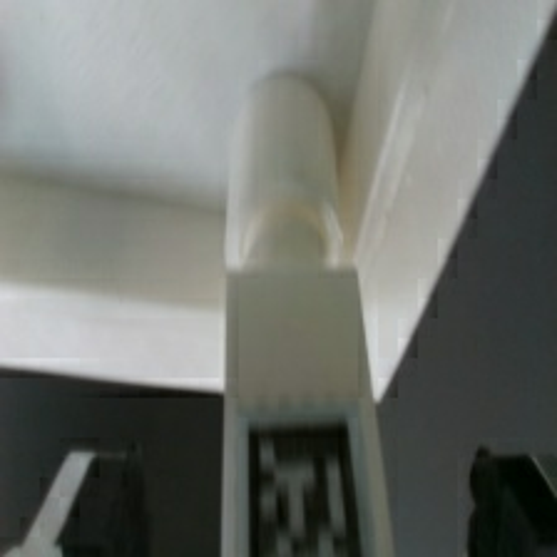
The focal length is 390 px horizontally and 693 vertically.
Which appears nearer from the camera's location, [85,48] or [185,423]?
[85,48]

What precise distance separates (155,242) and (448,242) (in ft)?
0.294

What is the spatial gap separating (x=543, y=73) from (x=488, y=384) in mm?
107

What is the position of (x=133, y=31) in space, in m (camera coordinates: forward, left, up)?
(0.106, 0.040, 0.037)

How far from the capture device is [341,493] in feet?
0.218

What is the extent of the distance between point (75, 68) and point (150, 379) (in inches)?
2.43

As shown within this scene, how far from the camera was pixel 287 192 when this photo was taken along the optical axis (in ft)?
0.323

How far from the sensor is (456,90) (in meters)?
0.087

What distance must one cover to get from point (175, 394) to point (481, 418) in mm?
164

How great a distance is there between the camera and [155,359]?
0.439 ft

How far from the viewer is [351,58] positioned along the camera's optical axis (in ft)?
0.365

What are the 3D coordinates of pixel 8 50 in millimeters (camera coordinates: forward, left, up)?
(108, 75, 35)

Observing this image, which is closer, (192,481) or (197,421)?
(197,421)

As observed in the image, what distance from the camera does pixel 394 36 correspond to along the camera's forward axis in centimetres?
8.9

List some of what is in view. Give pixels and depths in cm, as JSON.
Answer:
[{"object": "panel", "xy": [125, 262], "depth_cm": 12.4}]

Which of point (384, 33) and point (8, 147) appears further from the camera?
point (8, 147)

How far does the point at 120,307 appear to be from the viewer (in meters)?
0.120

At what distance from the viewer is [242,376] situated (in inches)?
3.24
